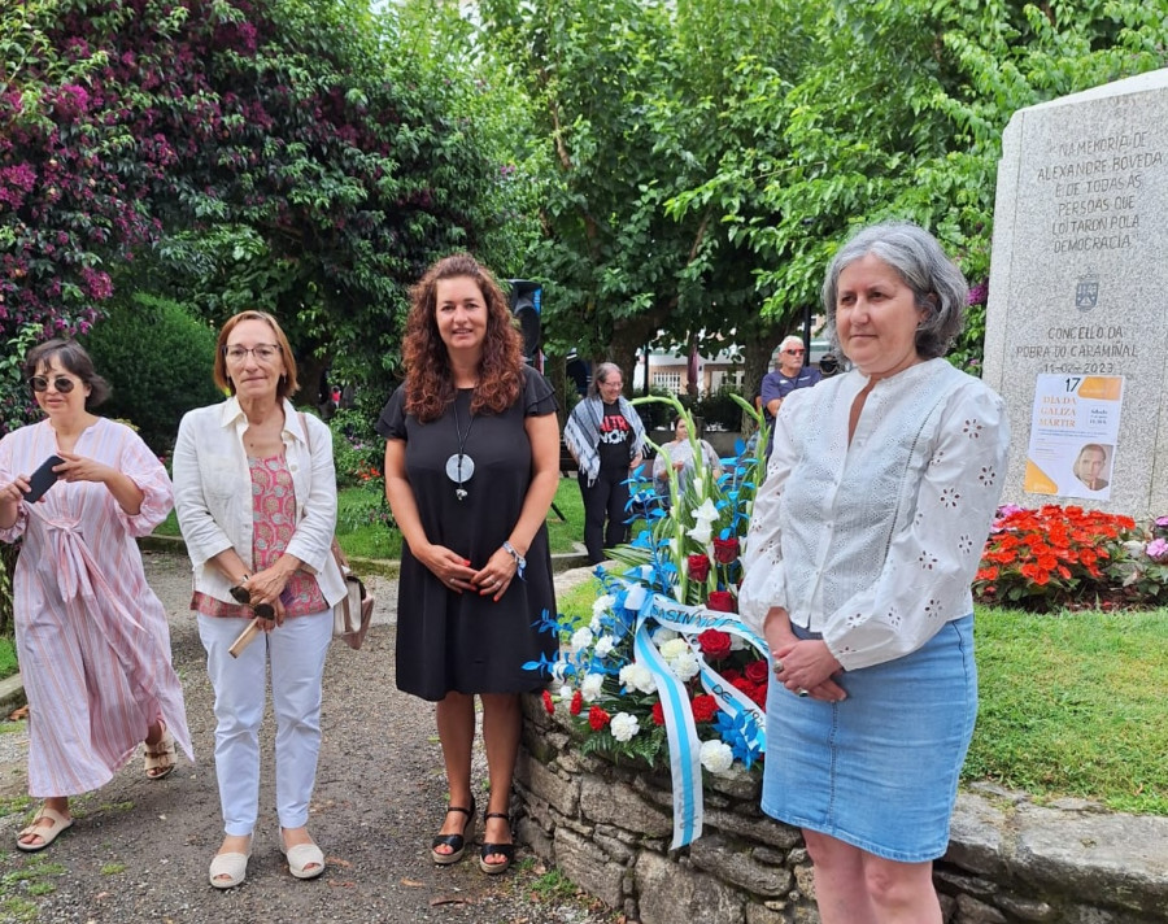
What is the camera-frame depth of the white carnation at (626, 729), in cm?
268.4
